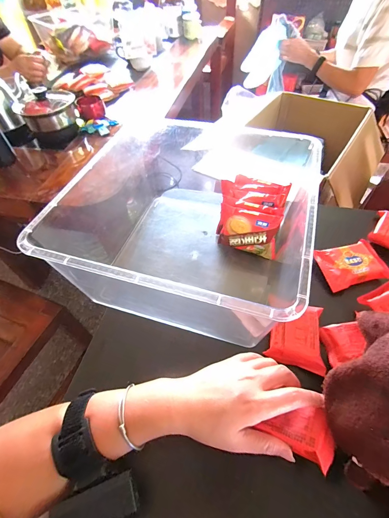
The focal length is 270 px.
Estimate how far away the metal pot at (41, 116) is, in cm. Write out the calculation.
Opposite edges: (14, 112), (74, 94)
Real size ~ 19.1 cm
Size in the image = sqrt((74 - 14)**2 + (112 - 94)**2) = 63 px
Depth = focal length * real size / size in the image = 270 * 19.1 / 63 = 81.9 cm
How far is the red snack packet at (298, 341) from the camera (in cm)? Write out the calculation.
Opposite edges: (314, 306), (315, 374)
Real size ~ 8.6 cm
Size in the image = sqrt((315 - 314)**2 + (374 - 306)**2) = 68 px
Depth = focal length * real size / size in the image = 270 * 8.6 / 68 = 34.1 cm
